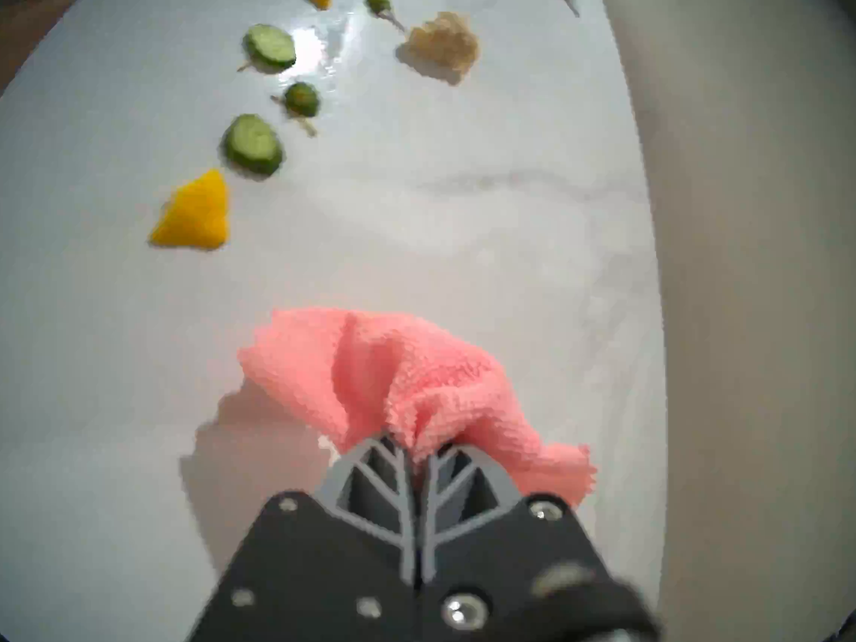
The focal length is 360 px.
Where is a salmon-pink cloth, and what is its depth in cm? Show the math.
Position in the image: (389, 373)
Endpoints: (408, 451), (437, 326)
Span in the image = √((437 − 408)² + (451 − 326)²) = 128 px
Physical span ≈ 4.0 cm
Distance = focal length × physical span ÷ span in the image = 360 × 4.0 ÷ 128 = 11.2 cm
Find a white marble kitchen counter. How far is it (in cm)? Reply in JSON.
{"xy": [468, 223], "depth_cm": 27.3}
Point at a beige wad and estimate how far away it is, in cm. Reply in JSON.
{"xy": [441, 40], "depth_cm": 25.0}
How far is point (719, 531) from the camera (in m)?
0.62
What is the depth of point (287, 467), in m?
0.16
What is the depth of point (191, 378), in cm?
13.9
